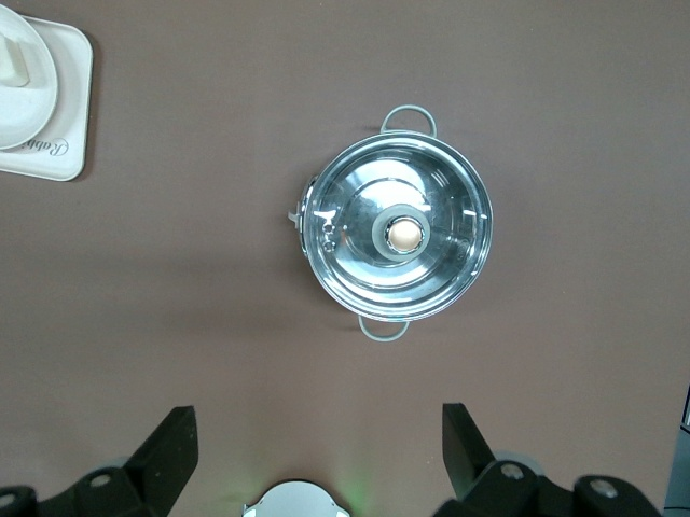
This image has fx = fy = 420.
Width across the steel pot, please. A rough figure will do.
roughly 25 cm

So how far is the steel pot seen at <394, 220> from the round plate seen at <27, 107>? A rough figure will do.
roughly 57 cm

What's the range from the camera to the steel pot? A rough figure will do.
roughly 48 cm

